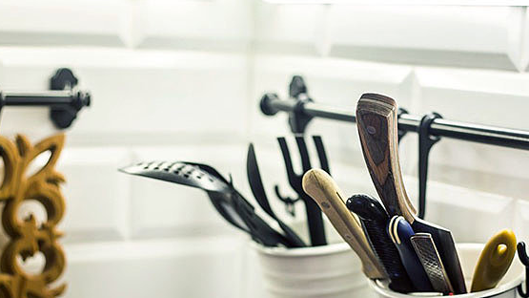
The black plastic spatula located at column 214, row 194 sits 140 centimeters from the camera.
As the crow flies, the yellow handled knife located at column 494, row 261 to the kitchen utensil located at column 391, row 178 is 11 centimeters.
